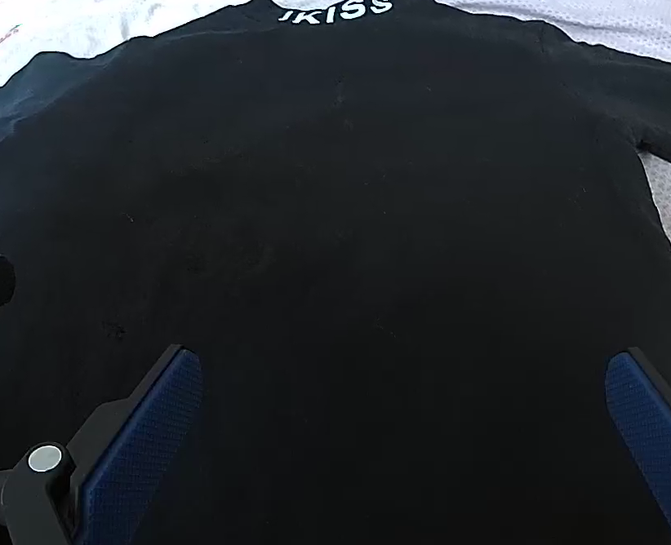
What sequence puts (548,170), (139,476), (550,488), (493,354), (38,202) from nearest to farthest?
(139,476), (550,488), (493,354), (548,170), (38,202)

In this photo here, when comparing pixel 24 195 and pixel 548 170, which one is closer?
pixel 548 170

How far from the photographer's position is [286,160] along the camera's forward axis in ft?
0.862

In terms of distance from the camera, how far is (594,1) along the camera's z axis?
0.353 m

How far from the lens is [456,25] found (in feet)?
1.085

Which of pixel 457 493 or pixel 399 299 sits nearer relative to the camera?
pixel 457 493

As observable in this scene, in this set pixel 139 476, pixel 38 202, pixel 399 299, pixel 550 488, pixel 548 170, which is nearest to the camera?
pixel 139 476

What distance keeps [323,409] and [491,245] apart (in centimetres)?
9.6

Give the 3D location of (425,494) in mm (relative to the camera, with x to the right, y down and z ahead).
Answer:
(27, 72, 149)

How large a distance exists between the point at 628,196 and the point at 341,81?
191mm

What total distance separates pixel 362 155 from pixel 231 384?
5.31 inches

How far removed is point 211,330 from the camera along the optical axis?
0.204m

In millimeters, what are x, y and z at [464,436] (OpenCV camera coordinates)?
(42, 56, 158)

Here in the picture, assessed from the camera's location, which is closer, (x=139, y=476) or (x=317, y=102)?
(x=139, y=476)

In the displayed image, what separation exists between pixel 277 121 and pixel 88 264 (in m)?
0.136

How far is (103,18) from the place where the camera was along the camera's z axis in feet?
1.562

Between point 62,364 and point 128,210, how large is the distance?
0.093 metres

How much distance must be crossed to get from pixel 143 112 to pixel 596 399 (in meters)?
0.318

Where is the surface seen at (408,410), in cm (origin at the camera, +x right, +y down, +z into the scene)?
(2.4, 4.8, 16.8)

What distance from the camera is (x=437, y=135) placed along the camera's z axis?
25.5 cm

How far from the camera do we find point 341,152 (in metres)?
0.259

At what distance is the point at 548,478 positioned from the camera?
0.465ft

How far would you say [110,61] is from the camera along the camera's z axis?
38.5 centimetres
